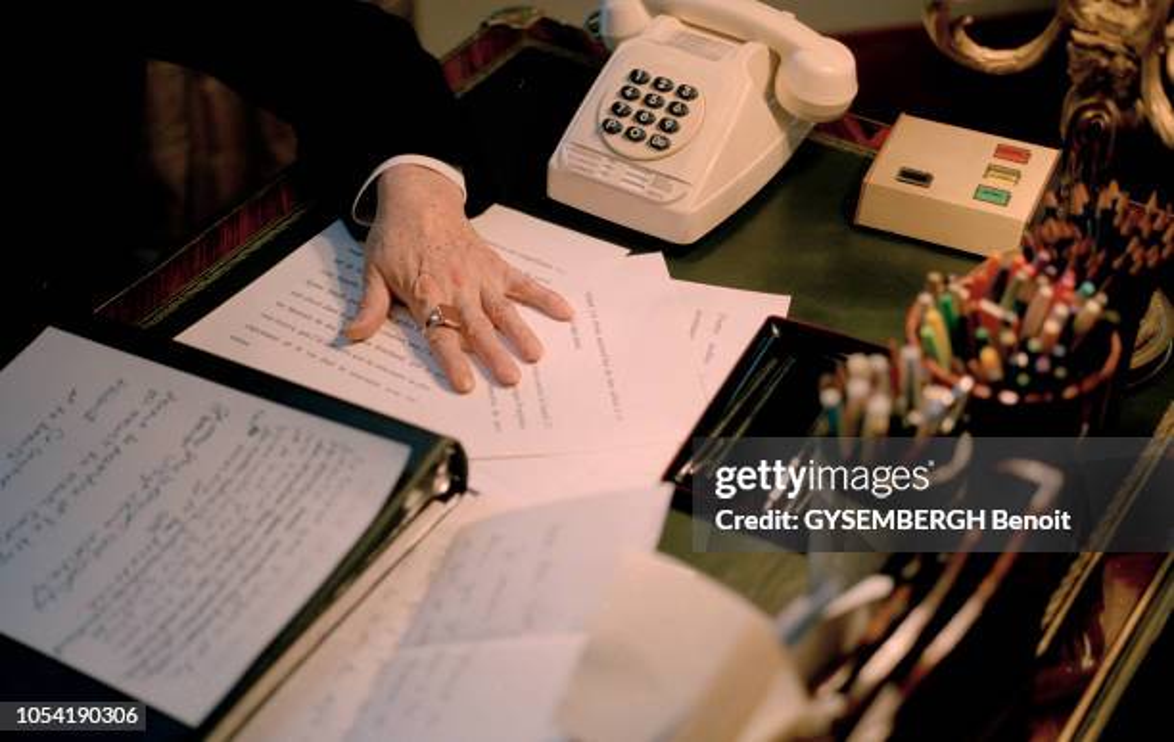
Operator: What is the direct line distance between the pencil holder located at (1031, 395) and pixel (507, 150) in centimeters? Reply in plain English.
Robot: About 44.3 cm.
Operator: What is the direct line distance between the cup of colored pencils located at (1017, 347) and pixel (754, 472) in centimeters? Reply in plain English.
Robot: About 15.7 cm.
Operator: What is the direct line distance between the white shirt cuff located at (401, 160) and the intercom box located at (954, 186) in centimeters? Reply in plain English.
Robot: About 34.0 cm.
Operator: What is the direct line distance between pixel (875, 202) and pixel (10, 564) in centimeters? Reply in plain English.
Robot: About 53.9 cm.
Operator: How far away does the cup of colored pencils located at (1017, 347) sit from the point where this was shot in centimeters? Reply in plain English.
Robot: Looks like 83.8 cm.
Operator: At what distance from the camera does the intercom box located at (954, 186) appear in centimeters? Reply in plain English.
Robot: About 103.4 cm.
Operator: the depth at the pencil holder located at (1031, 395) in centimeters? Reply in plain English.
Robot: It's 83.0 cm away.
